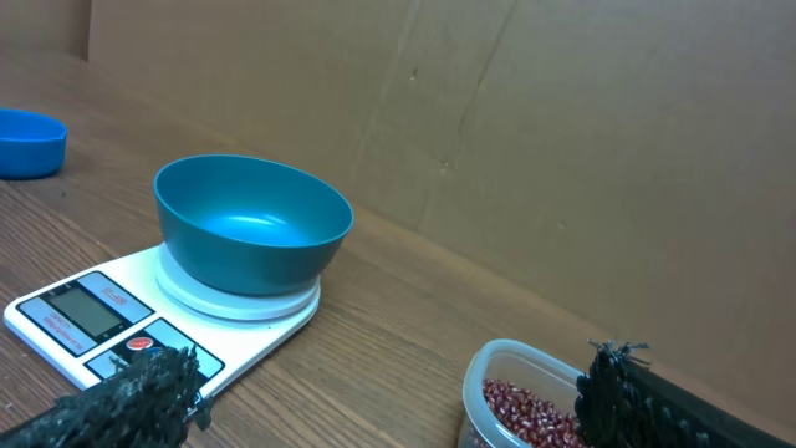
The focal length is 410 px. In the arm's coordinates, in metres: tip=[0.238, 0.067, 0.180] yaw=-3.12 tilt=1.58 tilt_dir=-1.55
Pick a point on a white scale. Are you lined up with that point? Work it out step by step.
White scale: at (131, 306)
Going straight down, the gripper lands: below the image
Gap right in the image ≈ -0.148 m
Gap up in the image ≈ 0.175 m
Image right, in the arm's axes = (cos(yaw), sin(yaw)) = (cos(-3.12), sin(-3.12)) = (-1.000, -0.022)
Image up, in the arm's axes = (-sin(yaw), cos(yaw)) = (0.022, -1.000)
Move = gap right × image right + gap up × image up = -0.148 × (-1.000, -0.022) + 0.175 × (0.022, -1.000) = (0.152, -0.172) m
Target = tip + move = (0.238, 0.067) + (0.152, -0.172) = (0.390, -0.105) m
Length of the move = √(0.152² + (-0.172)²) = 0.230 m
Lined up (within 0.02 m)? 0.230 ≥ 0.02, so no
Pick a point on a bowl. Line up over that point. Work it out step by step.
Bowl: at (258, 219)
Going straight down, the gripper lands: below the image
Gap right in the image ≈ -0.101 m
Gap up in the image ≈ 0.312 m
Image right, in the arm's axes = (cos(yaw), sin(yaw)) = (cos(-3.12), sin(-3.12)) = (-1.000, -0.022)
Image up, in the arm's axes = (-sin(yaw), cos(yaw)) = (0.022, -1.000)
Move = gap right × image right + gap up × image up = -0.101 × (-1.000, -0.022) + 0.312 × (0.022, -1.000) = (0.108, -0.310) m
Target = tip + move = (0.238, 0.067) + (0.108, -0.310) = (0.346, -0.243) m
Length of the move = √(0.108² + (-0.310)²) = 0.328 m
Already lined up (within 0.02 m)? 0.328 ≥ 0.02, so no
